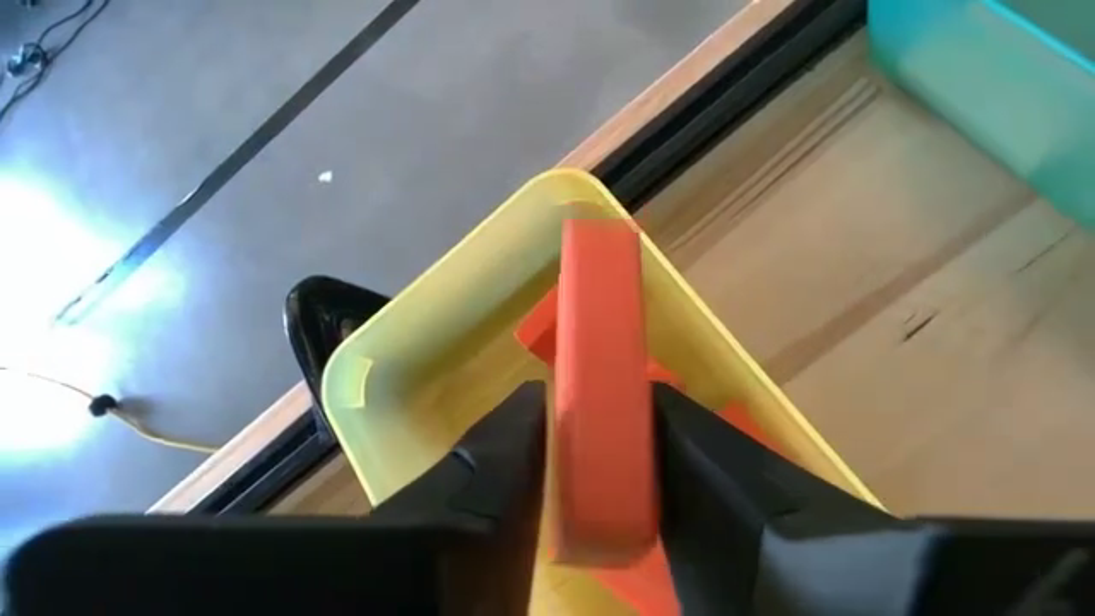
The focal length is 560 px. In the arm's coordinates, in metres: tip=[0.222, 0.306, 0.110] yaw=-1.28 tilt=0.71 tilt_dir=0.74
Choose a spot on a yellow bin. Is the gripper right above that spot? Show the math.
Yellow bin: pixel (432, 361)
Spot straight below the gripper: (602, 409)
Offset right in the image: about -0.112 m
Offset up in the image: about 0.038 m
Image right, in the arm's axes = (cos(yaw), sin(yaw)) = (cos(-1.28), sin(-1.28)) = (0.287, -0.958)
Image up, in the arm's axes = (-sin(yaw), cos(yaw)) = (0.958, 0.287)
Move = offset right * image right + offset up * image up = -0.112 * (0.287, -0.958) + 0.038 * (0.958, 0.287) = (0.004, 0.118) m
New position = tip + move = (0.222, 0.306) + (0.004, 0.118) = (0.226, 0.424) m
Distance to move = sqrt(0.004^2 + 0.118^2) = 0.118 m
Lined up (within 0.02 m)? 0.118 >= 0.02, so no
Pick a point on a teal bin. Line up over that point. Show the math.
Teal bin: pixel (989, 59)
Spot straight below the gripper: (602, 409)
Offset right in the image: about 0.106 m
Offset up in the image: about 0.110 m
Image right, in the arm's axes = (cos(yaw), sin(yaw)) = (cos(-1.28), sin(-1.28)) = (0.287, -0.958)
Image up, in the arm's axes = (-sin(yaw), cos(yaw)) = (0.958, 0.287)
Move = offset right * image right + offset up * image up = 0.106 * (0.287, -0.958) + 0.110 * (0.958, 0.287) = (0.136, -0.070) m
New position = tip + move = (0.222, 0.306) + (0.136, -0.070) = (0.358, 0.236) m
Distance to move = sqrt(0.136^2 + (-0.070)^2) = 0.153 m
Lined up to begin with (within 0.02 m)? 0.153 >= 0.02, so no
